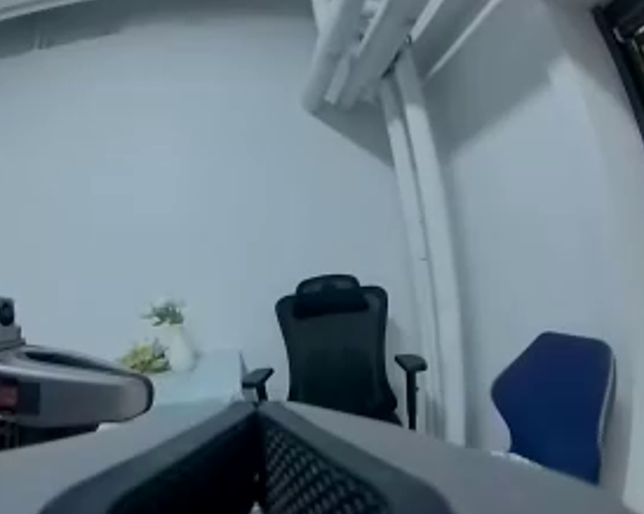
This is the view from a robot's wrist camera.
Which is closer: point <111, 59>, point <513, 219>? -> Point <513, 219>.
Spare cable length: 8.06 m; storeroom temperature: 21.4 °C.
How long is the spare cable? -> The spare cable is 8.06 m long.
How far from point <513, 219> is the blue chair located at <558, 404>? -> Approx. 0.67 meters.
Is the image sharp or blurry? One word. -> Blurry
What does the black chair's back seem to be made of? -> It seems to be made of mesh fabric.
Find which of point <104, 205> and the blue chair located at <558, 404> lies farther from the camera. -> Point <104, 205>.
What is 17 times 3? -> 17 times 3 is 51.
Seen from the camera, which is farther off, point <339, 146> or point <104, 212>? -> Point <339, 146>.
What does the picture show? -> It shows a pale-walled room with a black office chair, a blue chair, white pipes and a vase of flowers, seen past dark equipment in the foreground.
